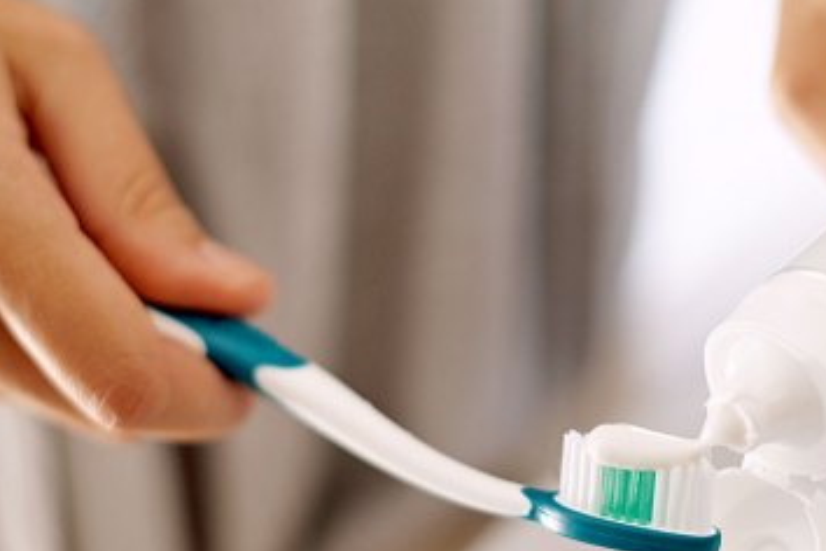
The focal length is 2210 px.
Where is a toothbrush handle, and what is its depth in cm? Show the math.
Pixel: (339, 409)
Edges: (152, 307), (521, 517)
Size in pixels = √((521 - 152)² + (517 - 307)²) = 425 px
True size ≈ 8.0 cm
Distance = focal length × true size / size in pixels = 2210 × 8.0 / 425 = 41.6 cm
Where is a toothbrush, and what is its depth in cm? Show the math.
Pixel: (591, 465)
Edges: (152, 316), (717, 531)
Size in pixels = √((717 - 152)² + (531 - 316)²) = 605 px
True size ≈ 10.5 cm
Distance = focal length × true size / size in pixels = 2210 × 10.5 / 605 = 38.4 cm
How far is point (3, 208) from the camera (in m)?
0.405
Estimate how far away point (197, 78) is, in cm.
57.6
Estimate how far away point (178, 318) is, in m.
0.435
